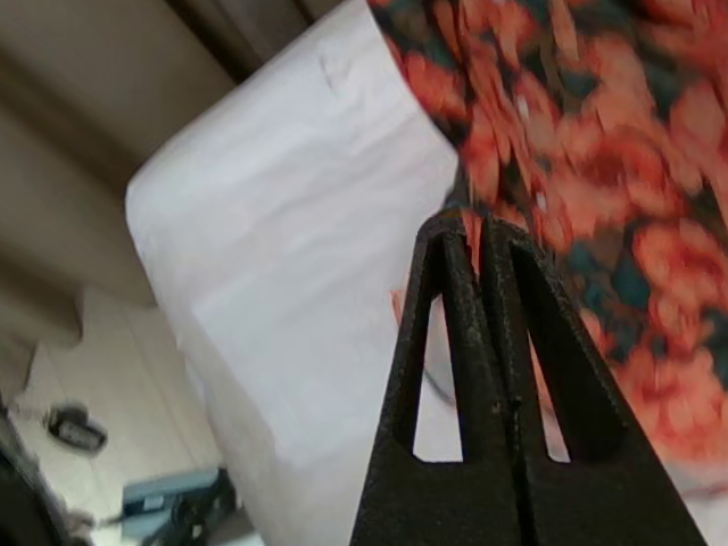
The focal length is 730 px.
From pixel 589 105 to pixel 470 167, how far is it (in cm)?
25.7

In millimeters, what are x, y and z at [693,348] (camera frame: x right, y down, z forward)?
(262, 60, 560)

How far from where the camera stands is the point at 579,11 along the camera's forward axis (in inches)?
14.27

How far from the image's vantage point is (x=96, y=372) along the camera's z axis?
64.47 inches

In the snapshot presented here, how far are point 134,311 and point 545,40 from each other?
141.8 cm

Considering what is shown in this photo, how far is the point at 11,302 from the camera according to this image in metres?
1.51

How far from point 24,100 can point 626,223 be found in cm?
117.5

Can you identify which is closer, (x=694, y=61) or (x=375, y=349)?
(x=694, y=61)

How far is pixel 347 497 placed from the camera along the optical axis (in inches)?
27.97

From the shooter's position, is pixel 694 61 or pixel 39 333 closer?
pixel 694 61

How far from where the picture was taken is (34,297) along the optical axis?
156.6cm

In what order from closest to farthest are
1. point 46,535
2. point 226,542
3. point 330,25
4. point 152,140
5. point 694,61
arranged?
point 694,61 < point 46,535 < point 330,25 < point 226,542 < point 152,140

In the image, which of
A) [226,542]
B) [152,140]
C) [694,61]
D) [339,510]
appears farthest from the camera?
[152,140]

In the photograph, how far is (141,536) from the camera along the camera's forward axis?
1369 mm

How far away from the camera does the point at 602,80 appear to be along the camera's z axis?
16.00 inches

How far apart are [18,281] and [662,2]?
4.898 feet

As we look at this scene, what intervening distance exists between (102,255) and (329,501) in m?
0.99

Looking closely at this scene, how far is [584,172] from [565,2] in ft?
0.47

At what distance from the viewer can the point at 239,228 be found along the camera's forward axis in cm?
87.9

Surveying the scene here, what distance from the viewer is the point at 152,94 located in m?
1.41

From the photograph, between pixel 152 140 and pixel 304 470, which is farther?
pixel 152 140

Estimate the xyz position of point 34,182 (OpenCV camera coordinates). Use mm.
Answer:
(-584, -161, 1345)

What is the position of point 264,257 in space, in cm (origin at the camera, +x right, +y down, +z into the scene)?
(-11.2, -1.7, 85.1)
